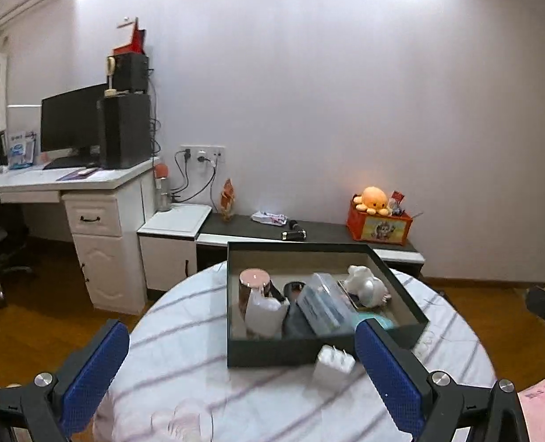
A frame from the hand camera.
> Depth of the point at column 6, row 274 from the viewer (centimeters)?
Along the camera's viewing axis, the point at column 6, row 274 is 125.2 centimeters out.
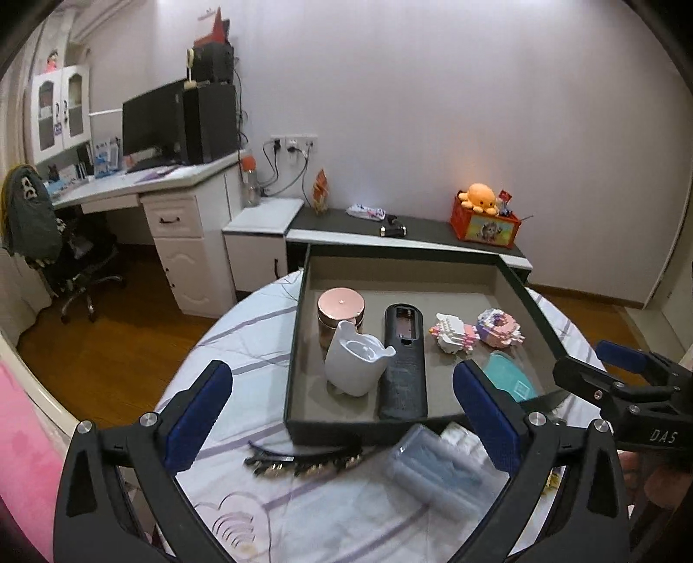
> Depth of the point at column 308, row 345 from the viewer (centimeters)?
Along the camera's viewing axis, the point at column 308, row 345 is 27.5 centimeters out.
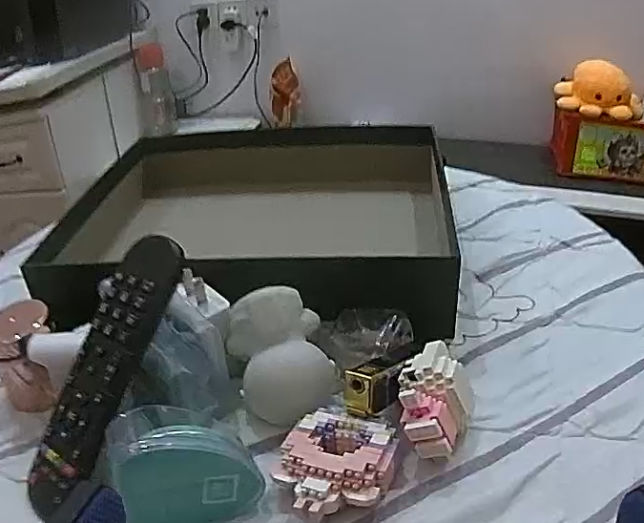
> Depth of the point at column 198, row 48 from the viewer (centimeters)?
Along the camera's viewing axis, the point at column 198, row 48 is 156.4 centimeters out.
